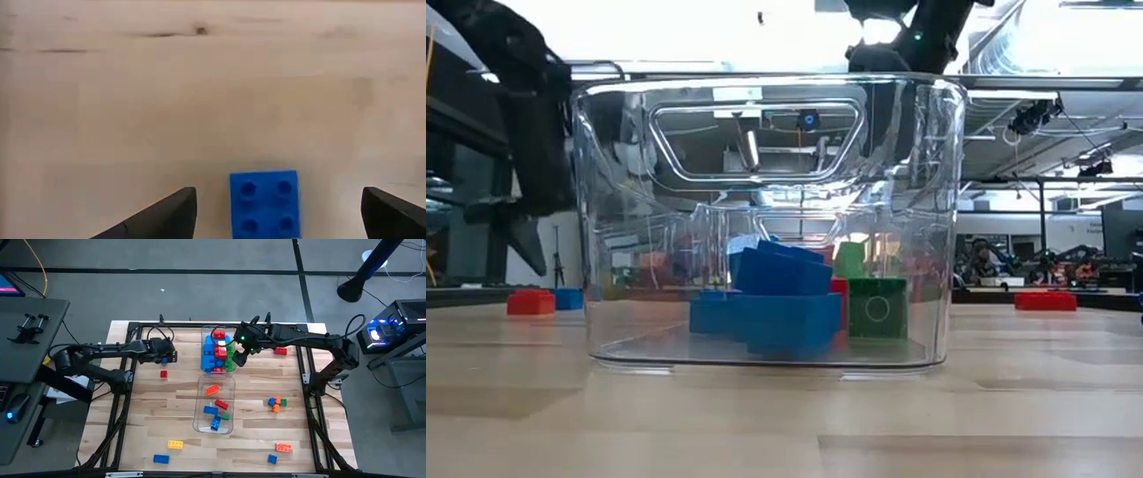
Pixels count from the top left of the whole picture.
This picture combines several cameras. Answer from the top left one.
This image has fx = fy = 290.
Q1. how far to the small blue block at x=264, y=207 from the fingertips
I need it in mm.
A1. 18 millimetres

